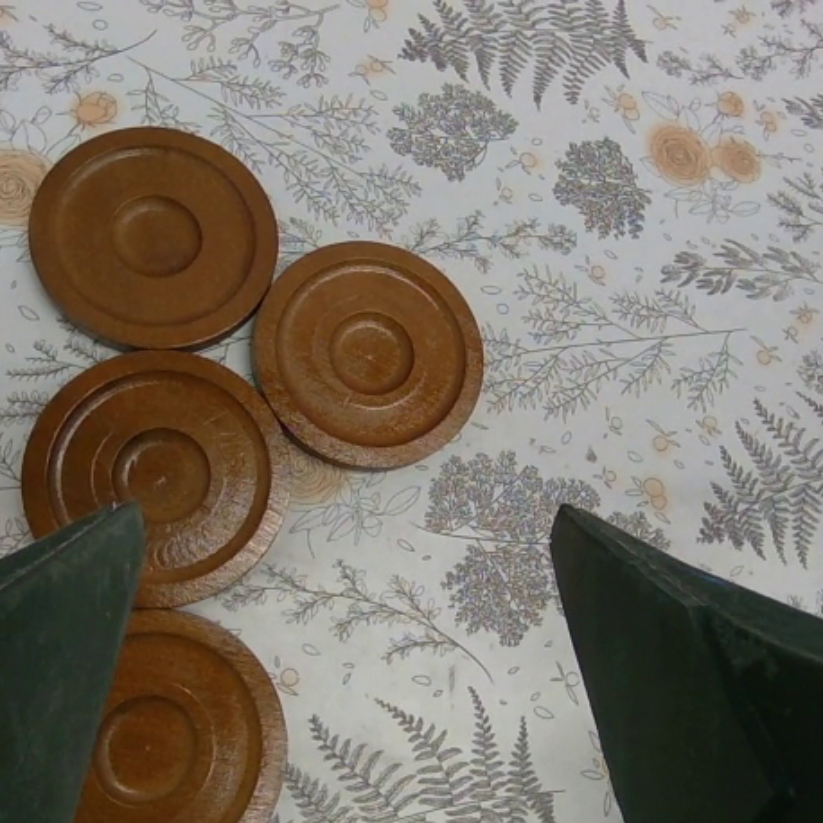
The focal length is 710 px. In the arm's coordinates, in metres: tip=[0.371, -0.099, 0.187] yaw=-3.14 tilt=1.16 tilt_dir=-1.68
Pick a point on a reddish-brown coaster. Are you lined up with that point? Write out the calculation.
Reddish-brown coaster: at (150, 223)
Where the gripper would land if it went straight down: (260, 578)
Offset right in the image ≈ -0.059 m
Offset up in the image ≈ 0.156 m
Image right, in the arm's axes = (cos(yaw), sin(yaw)) = (cos(-3.14), sin(-3.14)) = (-1.000, -0.002)
Image up, in the arm's axes = (-sin(yaw), cos(yaw)) = (0.002, -1.000)
Move = offset right × image right + offset up × image up = -0.059 × (-1.000, -0.002) + 0.156 × (0.002, -1.000) = (0.059, -0.156) m
Target = tip + move = (0.371, -0.099) + (0.059, -0.156) = (0.430, -0.255) m
Distance to move = √(0.059² + (-0.156)²) = 0.167 m
Lined up (within 0.02 m)? 0.167 ≥ 0.02, so no
